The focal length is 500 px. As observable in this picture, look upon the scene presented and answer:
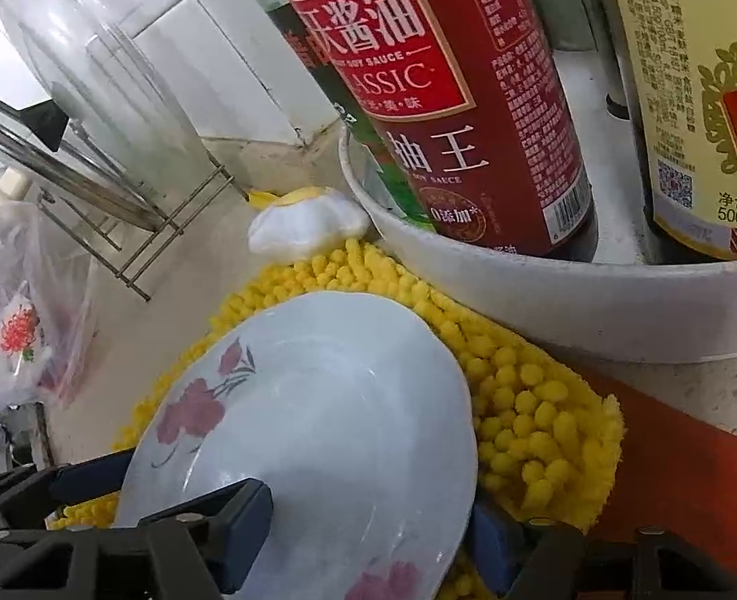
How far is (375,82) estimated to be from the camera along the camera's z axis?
12.7 centimetres

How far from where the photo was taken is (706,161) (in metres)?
0.099

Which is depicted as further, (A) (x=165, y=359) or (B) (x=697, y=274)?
(A) (x=165, y=359)

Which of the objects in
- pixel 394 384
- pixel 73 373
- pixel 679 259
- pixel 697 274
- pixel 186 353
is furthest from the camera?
pixel 73 373

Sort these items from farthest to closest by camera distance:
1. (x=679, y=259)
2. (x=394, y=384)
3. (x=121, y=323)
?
(x=121, y=323) → (x=394, y=384) → (x=679, y=259)

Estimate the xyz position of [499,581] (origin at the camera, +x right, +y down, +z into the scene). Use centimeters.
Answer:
(2.8, 5.8, 9.2)

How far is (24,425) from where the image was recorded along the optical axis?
372 millimetres

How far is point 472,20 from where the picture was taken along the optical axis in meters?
0.107

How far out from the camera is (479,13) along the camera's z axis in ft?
0.348

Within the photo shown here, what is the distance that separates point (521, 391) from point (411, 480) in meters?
0.045

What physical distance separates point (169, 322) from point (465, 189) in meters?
0.261

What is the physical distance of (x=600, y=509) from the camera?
0.123m

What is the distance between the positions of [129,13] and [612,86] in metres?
0.291

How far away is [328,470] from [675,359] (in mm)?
127

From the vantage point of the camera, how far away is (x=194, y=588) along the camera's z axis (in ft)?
0.207

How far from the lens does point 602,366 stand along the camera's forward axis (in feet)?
0.544

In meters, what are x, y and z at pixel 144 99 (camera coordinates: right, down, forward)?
(-0.160, -0.153, 0.324)

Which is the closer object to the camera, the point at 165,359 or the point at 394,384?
the point at 394,384

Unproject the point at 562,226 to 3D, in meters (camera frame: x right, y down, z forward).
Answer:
(0.064, -0.026, 0.158)

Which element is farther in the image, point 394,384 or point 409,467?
point 394,384

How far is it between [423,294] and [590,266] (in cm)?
7.7

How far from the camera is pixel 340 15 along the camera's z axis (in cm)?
11.0

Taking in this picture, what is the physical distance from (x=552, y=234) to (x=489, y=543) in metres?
0.101
